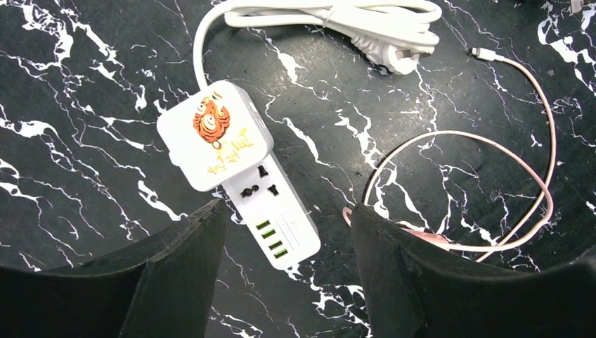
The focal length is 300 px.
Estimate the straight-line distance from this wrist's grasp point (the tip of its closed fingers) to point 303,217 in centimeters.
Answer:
11.7

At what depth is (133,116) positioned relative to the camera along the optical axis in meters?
0.27

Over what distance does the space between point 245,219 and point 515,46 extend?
11.29 inches

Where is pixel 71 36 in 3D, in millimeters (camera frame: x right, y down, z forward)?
(-191, -117, 259)

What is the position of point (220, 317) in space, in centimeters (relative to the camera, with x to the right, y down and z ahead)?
(-7.5, 15.2, 31.5)

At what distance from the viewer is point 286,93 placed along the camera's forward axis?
10.76 inches

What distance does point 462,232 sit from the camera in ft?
1.00

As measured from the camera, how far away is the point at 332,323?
1.050ft

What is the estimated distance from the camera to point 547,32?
26.9 cm

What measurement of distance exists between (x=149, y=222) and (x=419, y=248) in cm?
27.1

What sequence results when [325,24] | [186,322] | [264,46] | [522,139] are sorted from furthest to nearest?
[522,139], [264,46], [325,24], [186,322]

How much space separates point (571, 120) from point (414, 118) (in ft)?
0.50

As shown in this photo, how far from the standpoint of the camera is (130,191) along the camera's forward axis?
0.29 meters

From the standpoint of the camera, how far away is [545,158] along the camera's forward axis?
0.29 metres

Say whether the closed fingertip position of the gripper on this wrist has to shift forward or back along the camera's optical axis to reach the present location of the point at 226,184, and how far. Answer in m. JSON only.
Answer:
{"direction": "forward", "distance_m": 0.109}

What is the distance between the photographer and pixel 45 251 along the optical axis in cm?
29.6

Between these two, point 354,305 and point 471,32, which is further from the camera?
point 354,305

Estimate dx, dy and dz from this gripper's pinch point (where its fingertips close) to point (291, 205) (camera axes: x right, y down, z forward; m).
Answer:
(0.001, 0.011, 0.112)

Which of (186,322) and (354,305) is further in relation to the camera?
(354,305)

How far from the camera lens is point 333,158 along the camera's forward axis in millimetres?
286

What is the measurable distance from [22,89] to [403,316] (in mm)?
346

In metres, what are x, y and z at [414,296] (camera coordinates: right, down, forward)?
(0.030, 0.030, 0.073)

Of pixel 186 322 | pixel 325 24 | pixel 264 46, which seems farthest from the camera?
pixel 264 46

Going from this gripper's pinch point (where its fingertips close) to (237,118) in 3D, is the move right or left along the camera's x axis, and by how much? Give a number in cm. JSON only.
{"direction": "left", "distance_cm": 3.1}

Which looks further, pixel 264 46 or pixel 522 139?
pixel 522 139

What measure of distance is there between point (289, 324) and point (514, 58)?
1.107 feet

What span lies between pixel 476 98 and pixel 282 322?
0.29 metres
